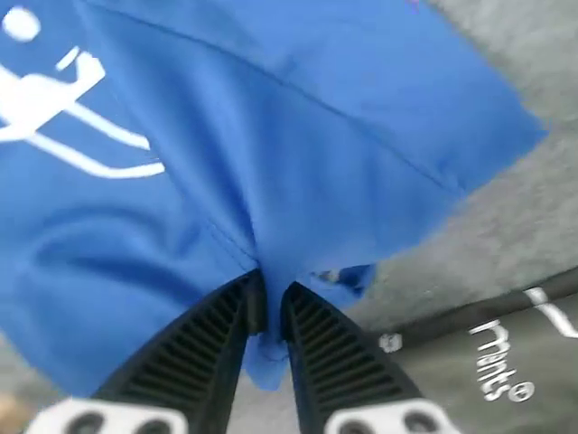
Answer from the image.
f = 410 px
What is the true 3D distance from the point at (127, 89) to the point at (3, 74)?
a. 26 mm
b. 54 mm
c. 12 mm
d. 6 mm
b. 54 mm
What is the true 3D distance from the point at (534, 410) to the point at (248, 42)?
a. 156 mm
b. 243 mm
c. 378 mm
b. 243 mm
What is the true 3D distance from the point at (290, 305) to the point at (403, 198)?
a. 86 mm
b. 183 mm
a. 86 mm
